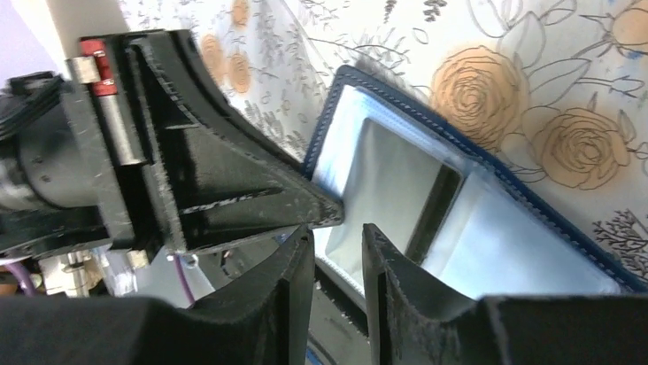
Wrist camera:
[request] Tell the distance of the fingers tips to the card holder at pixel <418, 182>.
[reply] roughly 0.041 metres
